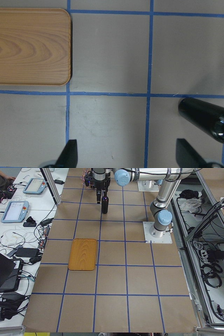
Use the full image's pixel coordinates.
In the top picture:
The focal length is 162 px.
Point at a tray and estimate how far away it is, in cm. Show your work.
Position in the image: (31, 45)
Endpoints: (36, 8), (36, 84)
Size in pixels = 84 - 8 = 76 px
True size ≈ 22.1 cm
Distance from the camera = focal length · true size / size in pixels = 162 · 22.1 / 76 = 47.1 cm
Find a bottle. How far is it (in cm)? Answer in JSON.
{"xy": [201, 117], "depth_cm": 36.0}
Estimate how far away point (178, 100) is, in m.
0.487
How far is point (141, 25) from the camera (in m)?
0.474
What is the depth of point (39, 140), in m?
0.492
